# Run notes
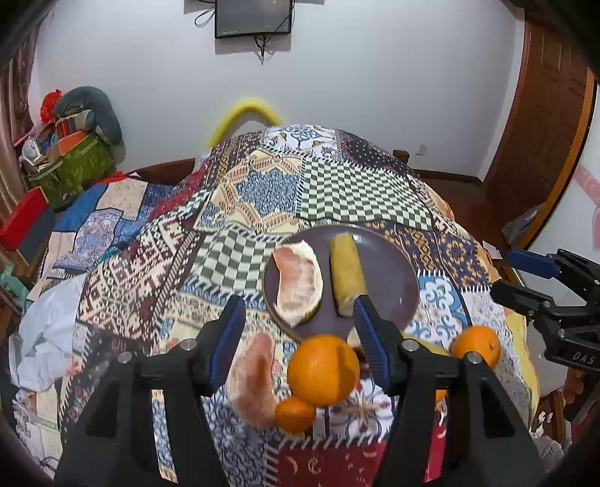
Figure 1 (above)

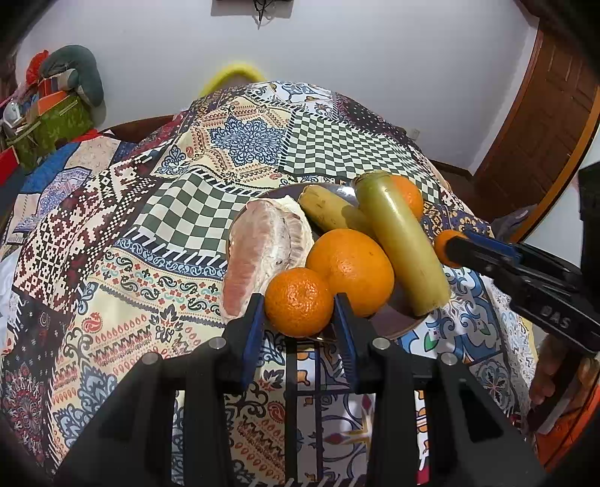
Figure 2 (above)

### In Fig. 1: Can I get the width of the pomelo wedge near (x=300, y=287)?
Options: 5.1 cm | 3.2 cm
5.1 cm

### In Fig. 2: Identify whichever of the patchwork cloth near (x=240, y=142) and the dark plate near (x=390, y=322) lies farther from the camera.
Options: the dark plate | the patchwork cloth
the patchwork cloth

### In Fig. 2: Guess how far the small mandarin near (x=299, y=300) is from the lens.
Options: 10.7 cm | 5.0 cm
10.7 cm

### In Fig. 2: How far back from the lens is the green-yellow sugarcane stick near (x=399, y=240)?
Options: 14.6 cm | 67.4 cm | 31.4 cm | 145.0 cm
14.6 cm

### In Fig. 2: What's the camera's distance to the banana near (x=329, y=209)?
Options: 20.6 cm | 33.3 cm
20.6 cm

